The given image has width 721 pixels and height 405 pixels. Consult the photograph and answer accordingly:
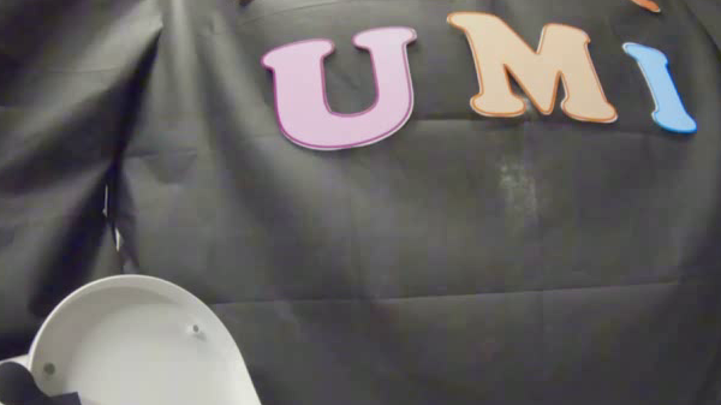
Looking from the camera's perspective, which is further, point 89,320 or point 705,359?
point 705,359

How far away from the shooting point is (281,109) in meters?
0.758

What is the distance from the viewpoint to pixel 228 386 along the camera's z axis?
0.457 metres

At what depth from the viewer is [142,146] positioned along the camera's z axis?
77.0cm

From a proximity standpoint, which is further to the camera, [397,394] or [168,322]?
[397,394]

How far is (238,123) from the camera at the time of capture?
2.524ft

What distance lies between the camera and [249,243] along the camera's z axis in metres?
0.718

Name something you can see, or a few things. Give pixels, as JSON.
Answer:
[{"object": "dark knob-like handle", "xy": [31, 399]}]

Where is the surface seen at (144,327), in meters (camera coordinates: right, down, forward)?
(-0.256, 0.149, 0.391)

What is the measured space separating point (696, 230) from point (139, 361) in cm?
102.7

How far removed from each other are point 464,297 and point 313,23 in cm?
72.0

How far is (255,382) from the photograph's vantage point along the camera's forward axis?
2.179ft

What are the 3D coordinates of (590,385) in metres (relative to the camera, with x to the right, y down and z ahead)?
(0.454, 0.375, 0.589)

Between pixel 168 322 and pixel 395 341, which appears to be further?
pixel 395 341

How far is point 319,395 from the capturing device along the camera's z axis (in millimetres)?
647

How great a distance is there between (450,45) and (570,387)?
2.627ft

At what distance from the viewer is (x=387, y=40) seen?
2.420 feet

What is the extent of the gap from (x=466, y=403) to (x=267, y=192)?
58.7 centimetres
